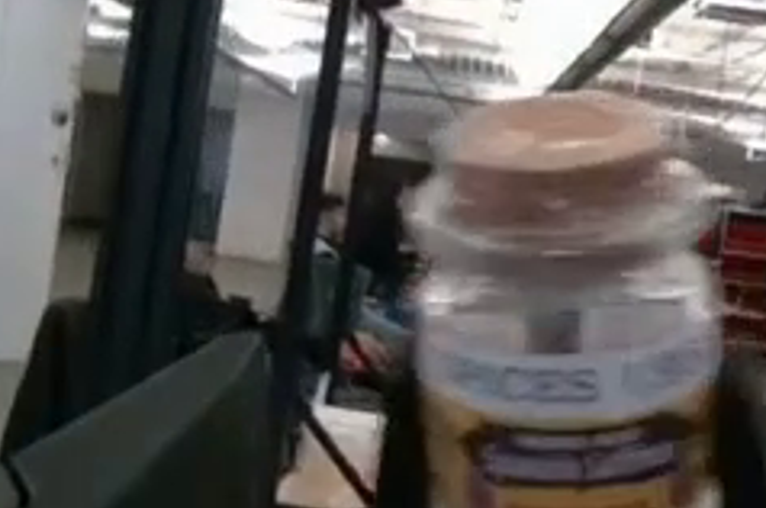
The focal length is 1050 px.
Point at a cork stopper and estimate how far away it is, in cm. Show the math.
Location: (551, 159)
Edge pixels: (448, 177), (667, 143)
Size in pixels = sqrt((667 - 448)^2 + (177 - 143)^2) = 222 px
True size: about 2.8 cm
Distance from the camera = focal length * true size / size in pixels = 1050 * 2.8 / 222 = 13.2 cm
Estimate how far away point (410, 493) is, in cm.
15.5
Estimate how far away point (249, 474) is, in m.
0.098
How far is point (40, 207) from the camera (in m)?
5.531
